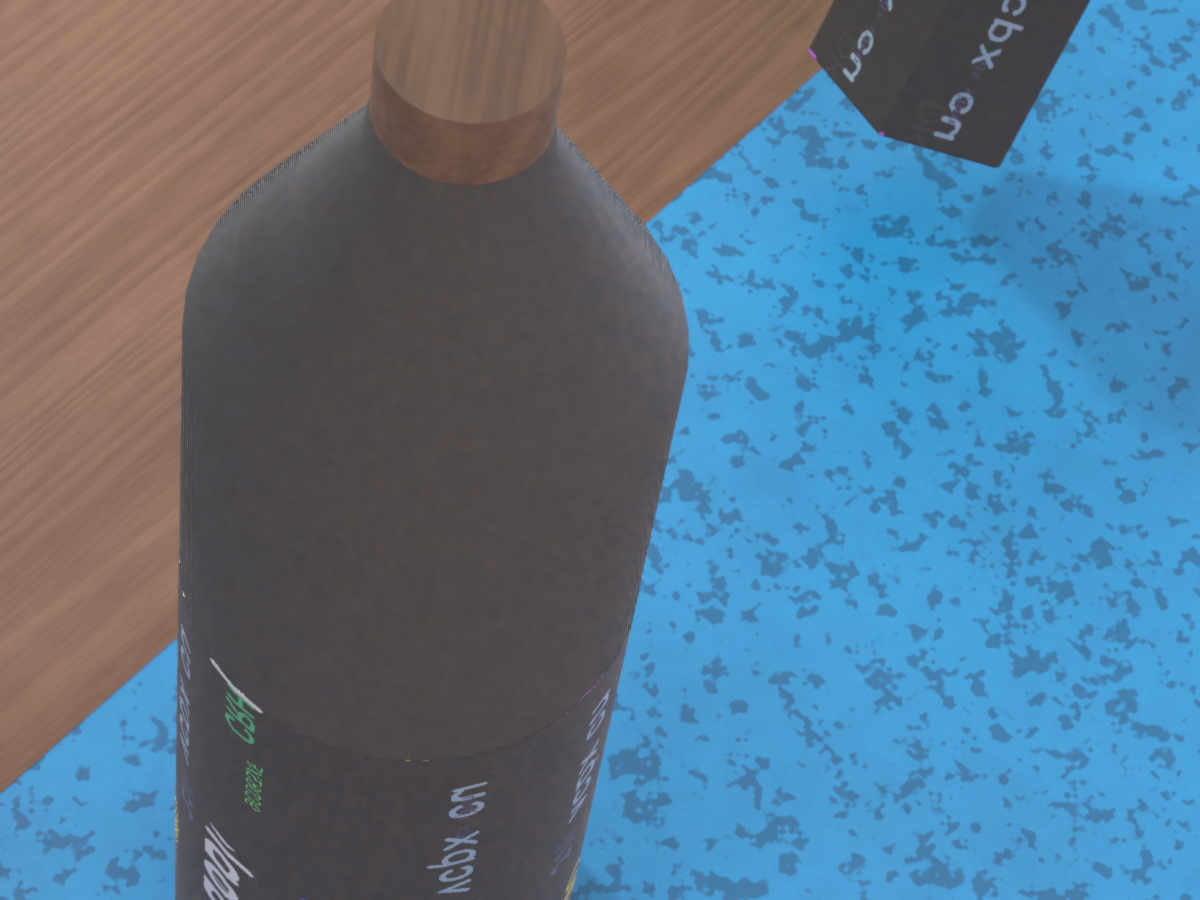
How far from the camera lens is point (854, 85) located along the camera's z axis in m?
0.919

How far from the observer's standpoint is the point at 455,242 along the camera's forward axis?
0.591 metres

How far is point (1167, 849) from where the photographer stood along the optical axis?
0.866 metres

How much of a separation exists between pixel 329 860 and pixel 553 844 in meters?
0.050

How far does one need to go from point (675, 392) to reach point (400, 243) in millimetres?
68

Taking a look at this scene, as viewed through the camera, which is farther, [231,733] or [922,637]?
[922,637]

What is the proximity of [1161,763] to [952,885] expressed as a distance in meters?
0.062

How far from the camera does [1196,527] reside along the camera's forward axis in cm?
91.5

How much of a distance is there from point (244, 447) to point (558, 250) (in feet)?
0.215

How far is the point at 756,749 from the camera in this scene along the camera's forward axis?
2.852 ft

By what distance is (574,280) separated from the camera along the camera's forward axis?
606 millimetres

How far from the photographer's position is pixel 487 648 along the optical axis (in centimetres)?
65.2

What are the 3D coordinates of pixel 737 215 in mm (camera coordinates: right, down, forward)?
(35, -60, 952)

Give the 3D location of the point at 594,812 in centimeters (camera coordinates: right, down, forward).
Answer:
(-0.1, 8.4, 85.6)

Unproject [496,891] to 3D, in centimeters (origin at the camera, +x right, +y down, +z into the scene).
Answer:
(-2.1, 8.9, 74.5)

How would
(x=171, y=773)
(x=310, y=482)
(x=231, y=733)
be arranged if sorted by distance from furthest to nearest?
1. (x=171, y=773)
2. (x=231, y=733)
3. (x=310, y=482)

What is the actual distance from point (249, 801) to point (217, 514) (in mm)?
93

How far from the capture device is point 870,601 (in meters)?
0.894

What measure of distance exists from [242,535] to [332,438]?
3.8cm

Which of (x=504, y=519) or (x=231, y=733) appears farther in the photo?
(x=231, y=733)

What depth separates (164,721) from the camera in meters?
0.857

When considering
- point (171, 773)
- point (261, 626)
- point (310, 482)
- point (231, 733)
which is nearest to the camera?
point (310, 482)
